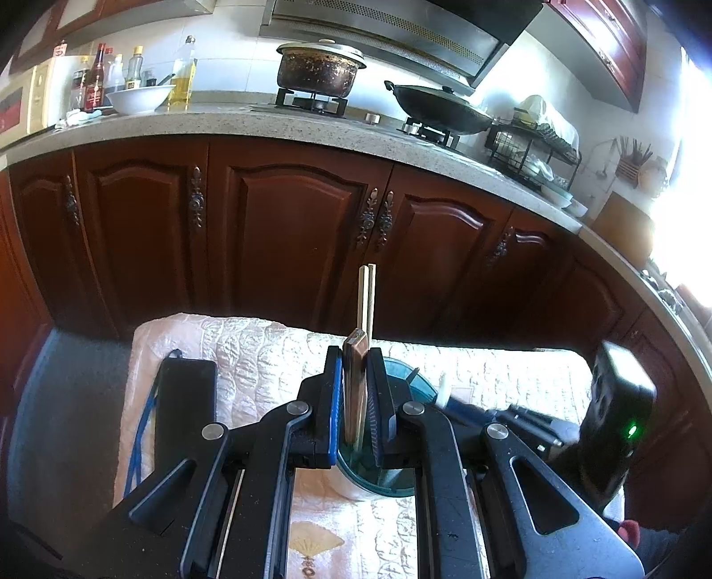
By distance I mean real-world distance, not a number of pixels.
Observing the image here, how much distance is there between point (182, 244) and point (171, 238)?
0.03 meters

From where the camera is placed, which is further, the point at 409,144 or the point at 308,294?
the point at 308,294

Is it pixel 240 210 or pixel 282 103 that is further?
pixel 282 103

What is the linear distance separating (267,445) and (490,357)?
16.80 inches

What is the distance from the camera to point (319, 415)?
7.8 cm

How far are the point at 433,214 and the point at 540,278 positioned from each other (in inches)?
23.75

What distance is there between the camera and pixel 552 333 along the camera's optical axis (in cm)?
87.0

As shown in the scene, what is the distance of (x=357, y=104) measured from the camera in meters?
0.90

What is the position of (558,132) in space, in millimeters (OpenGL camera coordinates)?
(933, 719, -819)

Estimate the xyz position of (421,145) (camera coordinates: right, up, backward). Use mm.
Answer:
(158, 334, -552)

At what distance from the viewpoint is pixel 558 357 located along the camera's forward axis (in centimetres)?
44.6

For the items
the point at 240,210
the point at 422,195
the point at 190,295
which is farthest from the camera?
the point at 190,295

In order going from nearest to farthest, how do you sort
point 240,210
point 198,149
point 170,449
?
point 170,449
point 198,149
point 240,210

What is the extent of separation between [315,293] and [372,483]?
2.014 ft

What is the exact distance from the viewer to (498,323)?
1.02 meters

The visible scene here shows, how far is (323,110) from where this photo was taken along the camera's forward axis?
67.7 centimetres

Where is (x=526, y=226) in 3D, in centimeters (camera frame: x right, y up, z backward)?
(54.8, 20.4, -72.2)

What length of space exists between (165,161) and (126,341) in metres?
0.70

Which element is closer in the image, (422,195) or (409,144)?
(409,144)

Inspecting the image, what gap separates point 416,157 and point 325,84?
310 millimetres

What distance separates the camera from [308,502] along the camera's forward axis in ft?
0.75

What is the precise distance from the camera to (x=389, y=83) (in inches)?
28.76

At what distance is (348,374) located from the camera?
0.12 metres
